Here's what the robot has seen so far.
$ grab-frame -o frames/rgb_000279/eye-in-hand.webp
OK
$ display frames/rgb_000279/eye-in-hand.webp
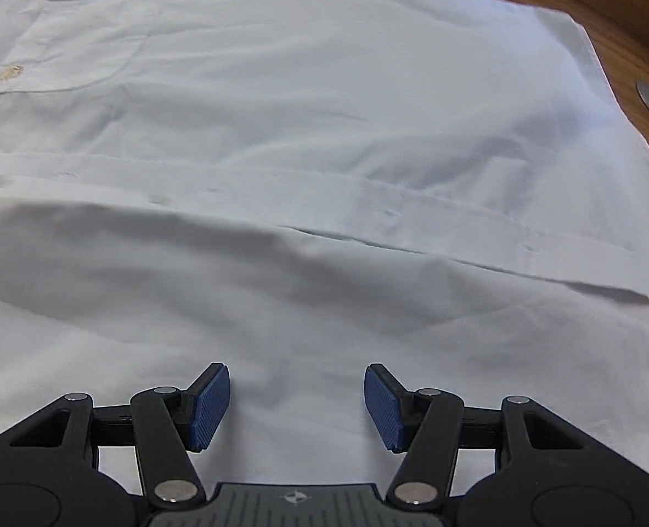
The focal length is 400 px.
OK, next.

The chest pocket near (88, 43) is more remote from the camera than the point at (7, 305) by 2.4 in.
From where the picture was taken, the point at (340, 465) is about 6.1 in away.
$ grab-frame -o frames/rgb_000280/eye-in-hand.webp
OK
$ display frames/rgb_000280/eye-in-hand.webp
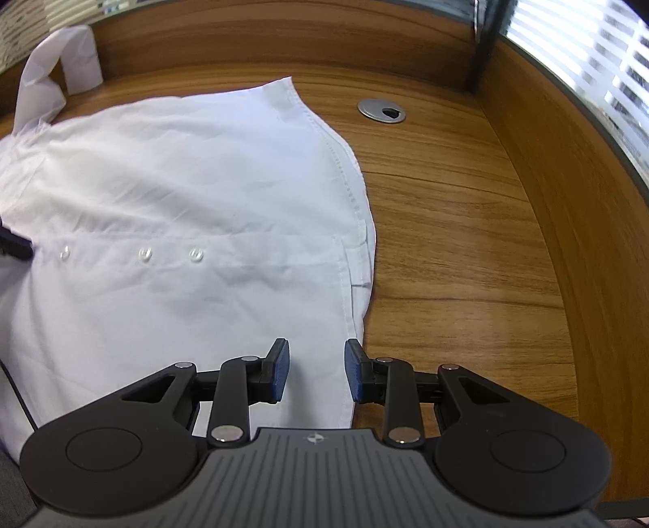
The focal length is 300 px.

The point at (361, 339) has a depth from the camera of 7.0 in.
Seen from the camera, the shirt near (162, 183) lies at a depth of 9.1 in.
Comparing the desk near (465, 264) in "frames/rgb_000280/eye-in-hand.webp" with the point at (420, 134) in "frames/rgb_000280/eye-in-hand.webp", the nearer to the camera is the desk near (465, 264) in "frames/rgb_000280/eye-in-hand.webp".
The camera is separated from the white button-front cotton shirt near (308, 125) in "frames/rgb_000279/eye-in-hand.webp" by 8.2 in.
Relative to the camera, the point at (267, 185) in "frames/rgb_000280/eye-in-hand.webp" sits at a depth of 9.3 in.
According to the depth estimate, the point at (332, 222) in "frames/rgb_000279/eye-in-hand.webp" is 7.5 in from the camera.
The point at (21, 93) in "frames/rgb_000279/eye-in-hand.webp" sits 8.0 in from the camera.
